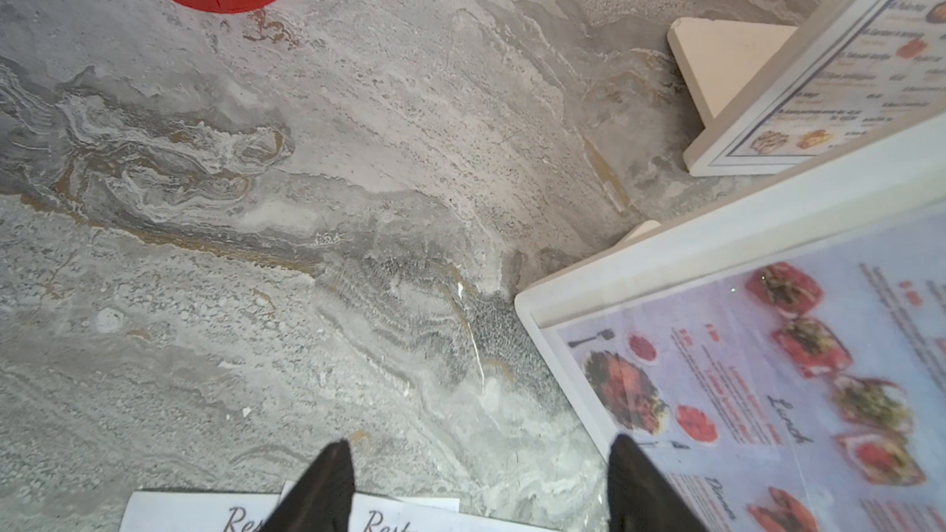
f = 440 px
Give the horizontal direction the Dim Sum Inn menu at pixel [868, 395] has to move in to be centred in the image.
left

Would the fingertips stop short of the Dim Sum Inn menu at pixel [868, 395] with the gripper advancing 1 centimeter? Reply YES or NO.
YES.

